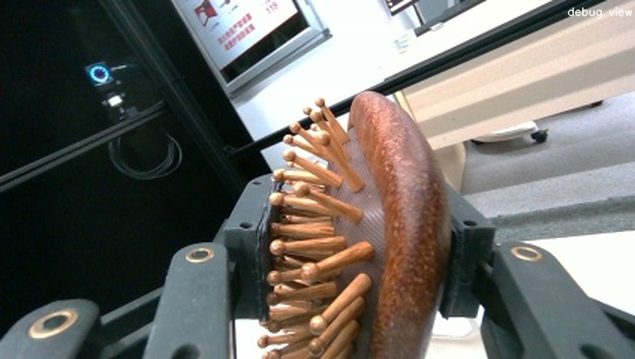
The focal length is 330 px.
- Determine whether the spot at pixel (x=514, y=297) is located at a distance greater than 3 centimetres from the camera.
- yes
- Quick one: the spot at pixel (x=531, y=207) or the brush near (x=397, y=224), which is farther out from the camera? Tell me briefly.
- The spot at pixel (x=531, y=207), I'd say.
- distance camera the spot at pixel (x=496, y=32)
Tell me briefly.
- About 76.7 centimetres.
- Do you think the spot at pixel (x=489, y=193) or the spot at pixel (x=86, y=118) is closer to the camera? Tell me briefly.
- That's the spot at pixel (x=86, y=118).
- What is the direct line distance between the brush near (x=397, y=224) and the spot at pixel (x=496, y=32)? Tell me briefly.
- Around 88.8 centimetres, point to point.
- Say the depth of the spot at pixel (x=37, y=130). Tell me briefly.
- Roughly 105.6 centimetres.
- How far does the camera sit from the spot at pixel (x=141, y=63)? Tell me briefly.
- 127.9 centimetres or so.
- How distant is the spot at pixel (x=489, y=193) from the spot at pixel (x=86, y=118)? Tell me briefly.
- About 162.8 centimetres, straight-line.
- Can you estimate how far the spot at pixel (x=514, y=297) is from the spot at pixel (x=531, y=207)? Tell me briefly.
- Somewhere around 138.7 centimetres.
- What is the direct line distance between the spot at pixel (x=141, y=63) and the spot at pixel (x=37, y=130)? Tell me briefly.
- Looks like 43.3 centimetres.
